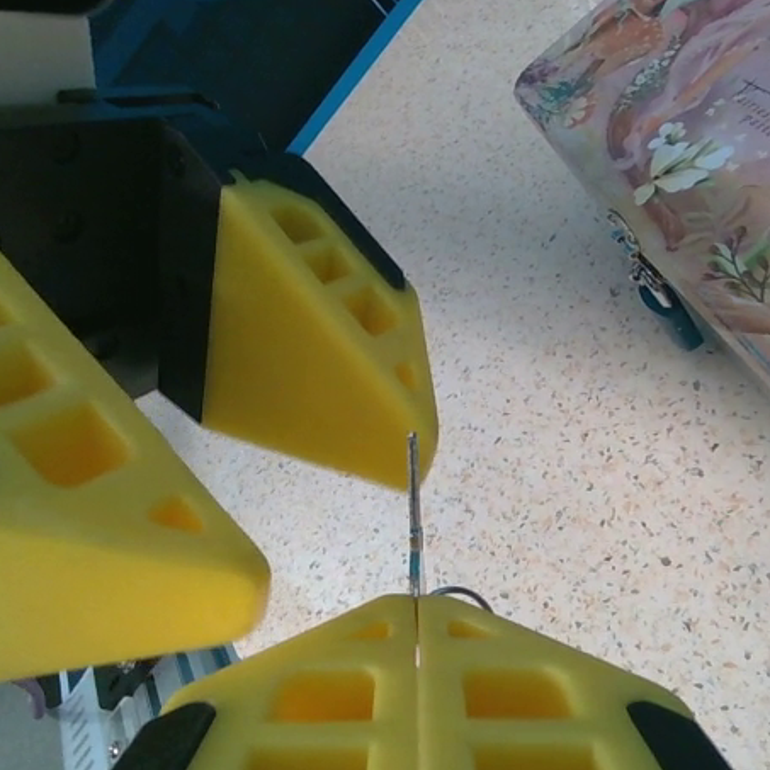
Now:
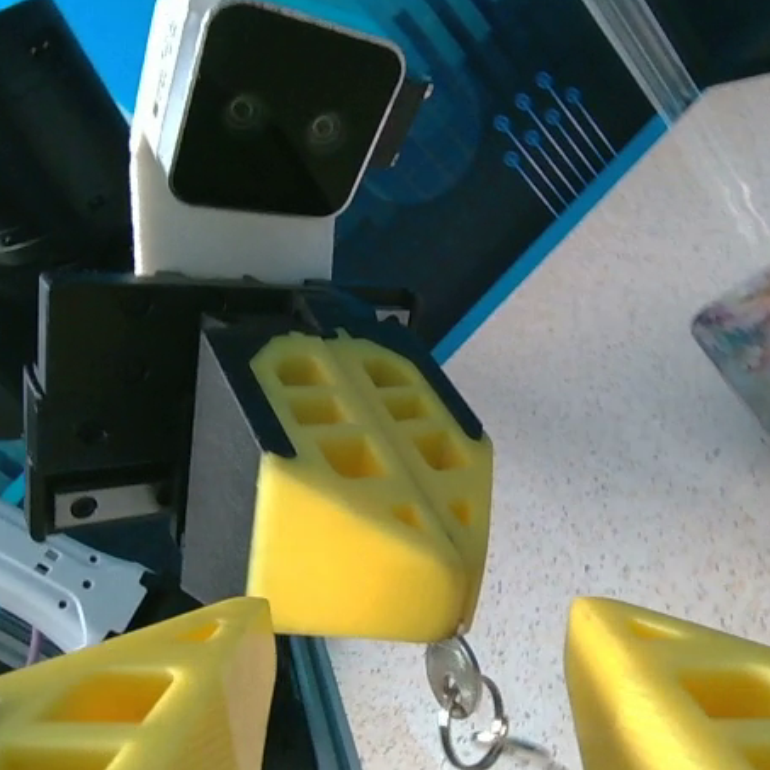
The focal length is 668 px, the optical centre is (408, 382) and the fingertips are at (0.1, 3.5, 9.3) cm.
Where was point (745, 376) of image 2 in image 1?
[569, 131]
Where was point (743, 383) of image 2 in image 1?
[568, 138]
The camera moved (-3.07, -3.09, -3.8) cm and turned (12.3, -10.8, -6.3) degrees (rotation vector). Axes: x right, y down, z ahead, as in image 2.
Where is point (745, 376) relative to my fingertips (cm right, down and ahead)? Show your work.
Same point in image 1: (569, 131)
Lens distortion: small
Corrected for the turn = (569, 131) rotated by (-12.3, 10.8, 6.3) degrees = (717, 299)
Disparity in y = 299 - 376 = -77 px
Pixels from centre = 299 - 382 = -83 px
Depth = (focal length * move down - pixels from centre * move ahead) / disparity = (668 * (-3.09) - (-83) * (-3.8)) / (-77) = (-2064.12 - 315.4) / (-77) = -2379.52 / (-77) = 30.9 cm
Right of the camera = (x - centre x) * depth / focal length = (745 - 408) * 30.9 / 668 = 15.6 cm
Down from the camera = (y - centre y) * depth / focal length = (376 - 382) * 30.9 / 668 = -0.3 cm
Offset = (right, down, depth) - fingertips = (15.6, -0.3, 30.9) - (0.1, 3.5, 9.3) = (15.5, -3.8, 21.6) cm
If I closed now, would that point be between the fingertips? no
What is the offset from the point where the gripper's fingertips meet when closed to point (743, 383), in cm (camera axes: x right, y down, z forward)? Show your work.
Same point in image 1: (568, 138)
Lens distortion: small
Corrected for the turn = (568, 138) rotated by (-12.3, 10.8, 6.3) degrees = (716, 306)
Disparity in y = 306 - 383 = -77 px
Pixels from centre = 306 - 382 = -76 px
Depth = (focal length * move down - pixels from centre * move ahead) / disparity = (668 * (-3.09) - (-76) * (-3.8)) / (-77) = (-2064.12 - 288.8) / (-77) = -2352.92 / (-77) = 30.6 cm
Right of the camera = (x - centre x) * depth / focal length = (743 - 408) * 30.6 / 668 = 15.3 cm
Down from the camera = (y - centre y) * depth / focal length = (383 - 382) * 30.6 / 668 = 0.0 cm
Offset = (right, down, depth) - fingertips = (15.3, 0.0, 30.6) - (0.1, 3.5, 9.3) = (15.2, -3.5, 21.3) cm
If I closed now, would that point be between the fingertips? no
